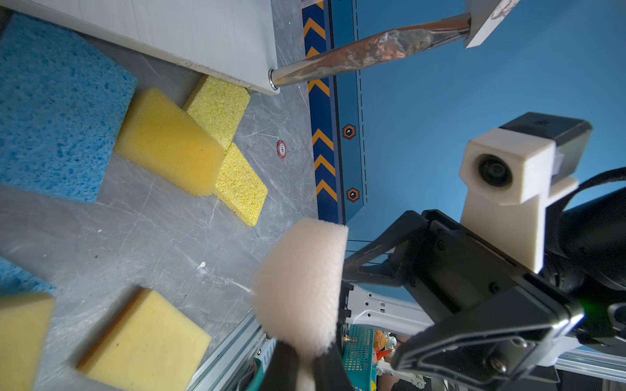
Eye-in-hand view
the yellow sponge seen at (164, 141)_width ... 7.2 centimeters
